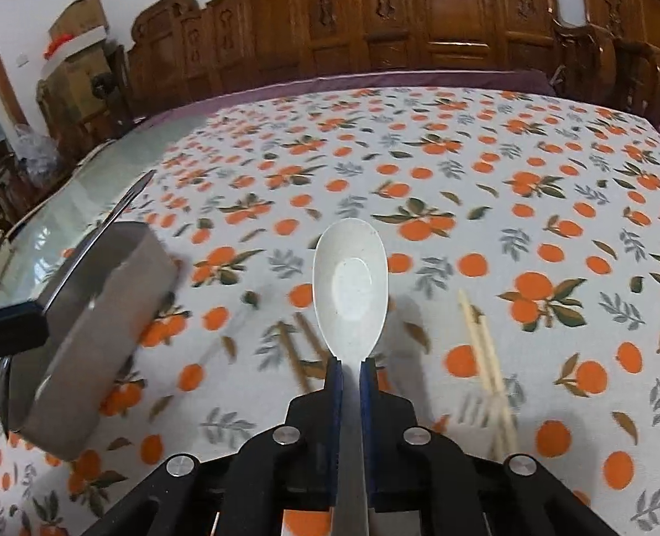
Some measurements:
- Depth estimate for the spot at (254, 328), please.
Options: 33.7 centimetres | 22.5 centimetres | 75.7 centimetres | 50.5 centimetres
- 22.5 centimetres
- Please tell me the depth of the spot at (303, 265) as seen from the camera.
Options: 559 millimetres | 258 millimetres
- 258 millimetres
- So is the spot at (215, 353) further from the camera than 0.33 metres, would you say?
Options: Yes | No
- No
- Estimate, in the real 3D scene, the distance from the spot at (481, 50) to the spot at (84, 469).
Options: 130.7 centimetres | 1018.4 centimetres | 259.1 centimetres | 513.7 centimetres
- 130.7 centimetres
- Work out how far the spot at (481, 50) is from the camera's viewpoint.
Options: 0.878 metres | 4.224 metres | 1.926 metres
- 0.878 metres
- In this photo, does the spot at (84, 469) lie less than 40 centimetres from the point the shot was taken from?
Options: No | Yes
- Yes
